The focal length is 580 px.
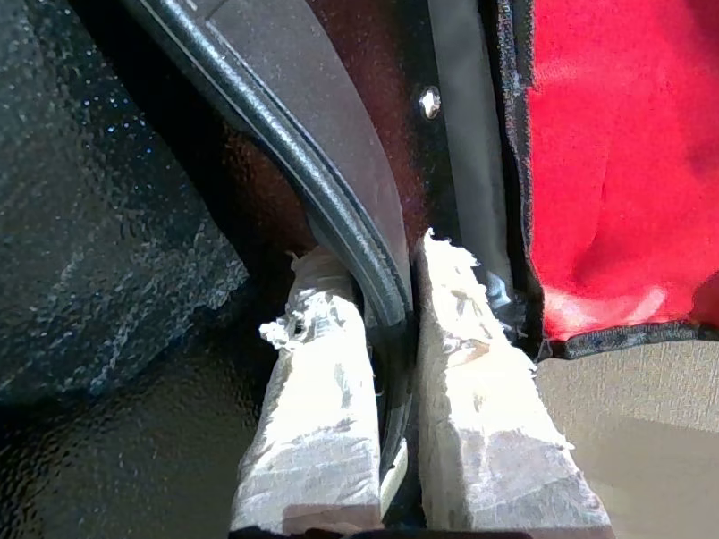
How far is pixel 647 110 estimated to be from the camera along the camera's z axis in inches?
8.02

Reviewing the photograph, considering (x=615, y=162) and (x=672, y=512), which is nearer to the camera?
(x=615, y=162)

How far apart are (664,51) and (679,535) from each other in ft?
1.23

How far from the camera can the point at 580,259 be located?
253mm

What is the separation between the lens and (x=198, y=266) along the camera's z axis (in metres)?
0.12

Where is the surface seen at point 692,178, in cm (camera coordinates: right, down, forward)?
(12.1, -3.3, 21.5)

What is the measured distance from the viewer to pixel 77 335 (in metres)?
0.10

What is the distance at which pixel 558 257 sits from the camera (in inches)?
10.07

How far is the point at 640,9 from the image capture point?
18.2cm

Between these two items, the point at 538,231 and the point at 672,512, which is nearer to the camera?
the point at 538,231

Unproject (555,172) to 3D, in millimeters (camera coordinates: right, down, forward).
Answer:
(75, -37, 225)

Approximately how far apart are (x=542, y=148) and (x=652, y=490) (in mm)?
299

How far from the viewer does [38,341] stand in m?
0.09

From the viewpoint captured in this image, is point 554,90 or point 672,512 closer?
point 554,90

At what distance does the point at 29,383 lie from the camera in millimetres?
91

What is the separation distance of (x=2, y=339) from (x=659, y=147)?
211 mm
